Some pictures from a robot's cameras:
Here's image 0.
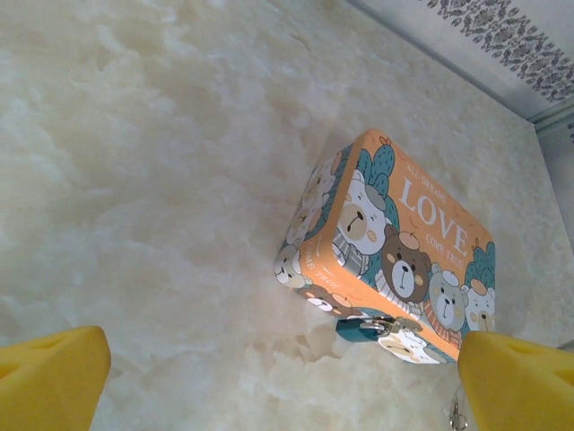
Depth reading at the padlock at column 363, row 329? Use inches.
10.8
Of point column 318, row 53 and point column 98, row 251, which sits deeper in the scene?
point column 318, row 53
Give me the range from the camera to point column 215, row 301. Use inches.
9.5
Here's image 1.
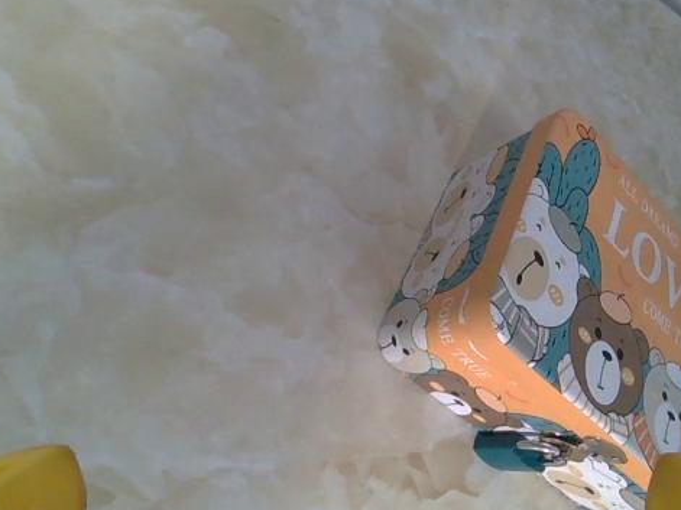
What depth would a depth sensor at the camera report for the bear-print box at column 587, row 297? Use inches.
9.0
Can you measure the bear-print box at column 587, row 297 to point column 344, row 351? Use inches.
4.1
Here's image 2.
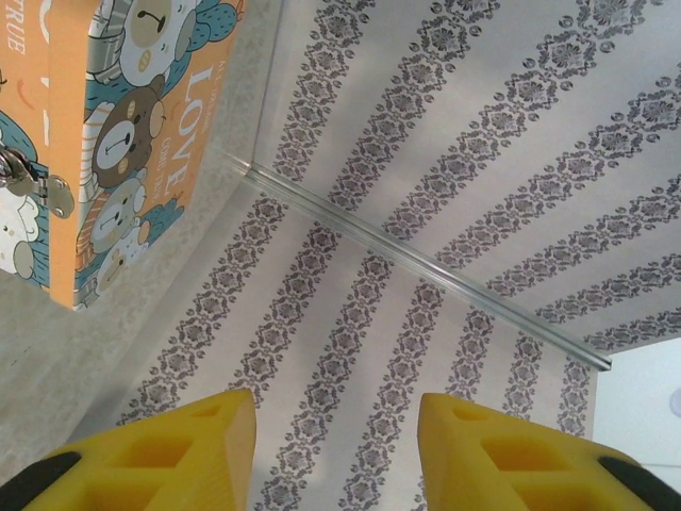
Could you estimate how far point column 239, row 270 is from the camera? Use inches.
33.1
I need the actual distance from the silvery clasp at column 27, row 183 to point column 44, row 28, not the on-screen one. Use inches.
2.8
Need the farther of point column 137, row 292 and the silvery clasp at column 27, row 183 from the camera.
point column 137, row 292
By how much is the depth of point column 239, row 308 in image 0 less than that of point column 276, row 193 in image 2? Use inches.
26.3
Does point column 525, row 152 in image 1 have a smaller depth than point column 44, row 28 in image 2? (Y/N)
N
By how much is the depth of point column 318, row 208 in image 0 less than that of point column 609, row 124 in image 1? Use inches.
5.8
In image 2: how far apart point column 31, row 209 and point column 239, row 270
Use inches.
25.8
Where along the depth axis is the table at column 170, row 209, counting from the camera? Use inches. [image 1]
8.8
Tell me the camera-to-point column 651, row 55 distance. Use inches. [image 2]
18.1
